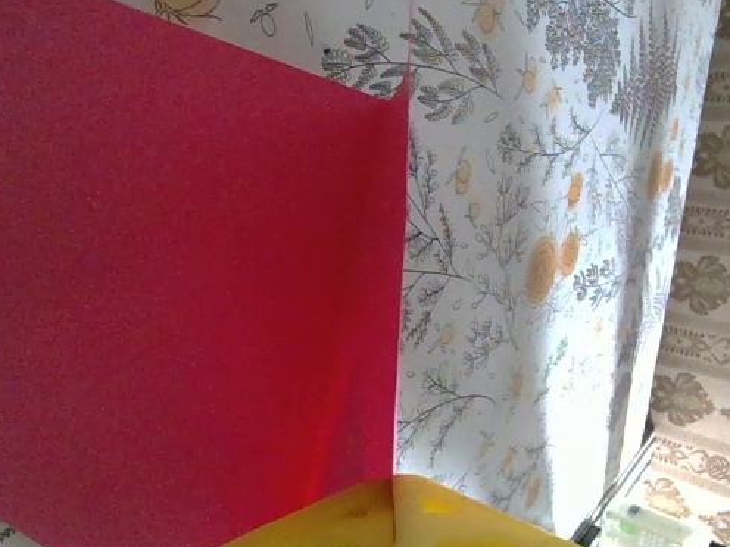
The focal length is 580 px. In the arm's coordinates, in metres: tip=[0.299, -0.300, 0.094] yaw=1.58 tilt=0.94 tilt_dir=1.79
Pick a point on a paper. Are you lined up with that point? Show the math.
Paper: at (178, 263)
Going straight down, the gripper lands at: (165, 402)
Gap right in the picture ≈ 0.008 m
Gap up in the picture ≈ 0.031 m
Picture right, in the arm's axes = (cos(yaw), sin(yaw)) = (cos(1.58), sin(1.58)) = (-0.009, 1.000)
Picture up, in the arm's axes = (-sin(yaw), cos(yaw)) = (-1.000, -0.009)
Move = gap right * picture right + gap up * picture up = 0.008 * (-0.009, 1.000) + 0.031 * (-1.000, -0.009) = (-0.031, 0.008) m
Goal = tip + move = (0.299, -0.300) + (-0.031, 0.008) = (0.268, -0.292) m
Distance to move = sqrt((-0.031)^2 + 0.008^2) = 0.032 m
Lined up (within 0.02 m)? 0.032 >= 0.02, so no
